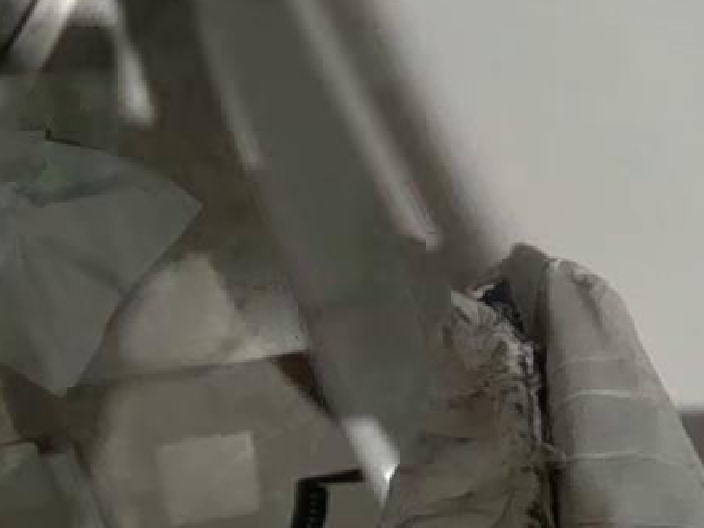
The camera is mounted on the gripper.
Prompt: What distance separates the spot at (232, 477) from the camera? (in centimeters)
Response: That's 76.1 cm.

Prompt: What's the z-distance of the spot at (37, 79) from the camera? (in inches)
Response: Its depth is about 27.6 in.

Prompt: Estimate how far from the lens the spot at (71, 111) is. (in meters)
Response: Somewhere near 0.705 m.

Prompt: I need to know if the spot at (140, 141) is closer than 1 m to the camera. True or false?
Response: True.

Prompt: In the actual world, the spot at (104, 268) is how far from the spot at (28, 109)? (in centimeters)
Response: Straight line: 11.1 cm.

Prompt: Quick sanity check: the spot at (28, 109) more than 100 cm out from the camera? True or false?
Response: False.

